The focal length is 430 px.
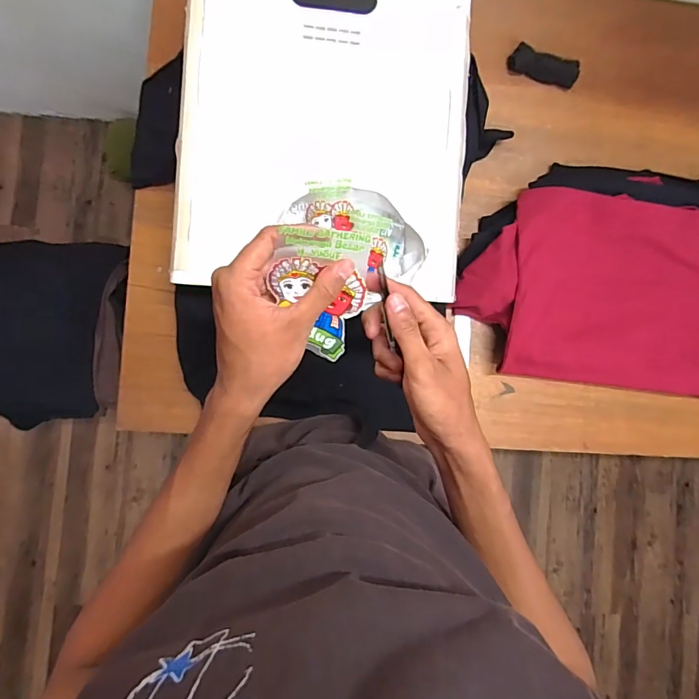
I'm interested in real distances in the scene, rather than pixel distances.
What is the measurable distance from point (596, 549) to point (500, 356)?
128.4 centimetres

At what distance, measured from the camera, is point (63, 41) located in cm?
167.1

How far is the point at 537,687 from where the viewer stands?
0.214 metres

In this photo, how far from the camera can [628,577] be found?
1.611 metres

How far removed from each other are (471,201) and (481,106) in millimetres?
154

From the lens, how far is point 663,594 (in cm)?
162.4

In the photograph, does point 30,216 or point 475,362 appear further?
point 30,216

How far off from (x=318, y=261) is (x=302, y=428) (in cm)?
25.2

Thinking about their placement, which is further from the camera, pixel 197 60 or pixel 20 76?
pixel 20 76

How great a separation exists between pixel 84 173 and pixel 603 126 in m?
1.582

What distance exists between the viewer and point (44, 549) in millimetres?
1428

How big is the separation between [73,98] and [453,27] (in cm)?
179.7

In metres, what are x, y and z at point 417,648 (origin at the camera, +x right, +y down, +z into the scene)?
(0.034, 0.151, 0.218)

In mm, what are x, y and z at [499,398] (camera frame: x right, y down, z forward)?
(278, 91, 804)

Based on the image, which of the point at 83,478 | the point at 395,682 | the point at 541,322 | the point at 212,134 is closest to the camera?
the point at 395,682

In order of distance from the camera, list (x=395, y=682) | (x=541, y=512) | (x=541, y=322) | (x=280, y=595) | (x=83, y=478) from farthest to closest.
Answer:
(x=541, y=512) > (x=83, y=478) > (x=541, y=322) > (x=280, y=595) > (x=395, y=682)

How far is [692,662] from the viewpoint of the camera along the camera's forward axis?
164.7 cm

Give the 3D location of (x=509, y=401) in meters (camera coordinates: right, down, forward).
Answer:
(0.296, 0.096, 0.801)

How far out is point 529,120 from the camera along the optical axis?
2.654 ft

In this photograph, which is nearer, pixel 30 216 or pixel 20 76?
pixel 30 216

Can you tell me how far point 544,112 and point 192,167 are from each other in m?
0.653

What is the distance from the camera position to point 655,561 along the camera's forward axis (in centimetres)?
161.8

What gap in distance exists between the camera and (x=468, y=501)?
359 millimetres
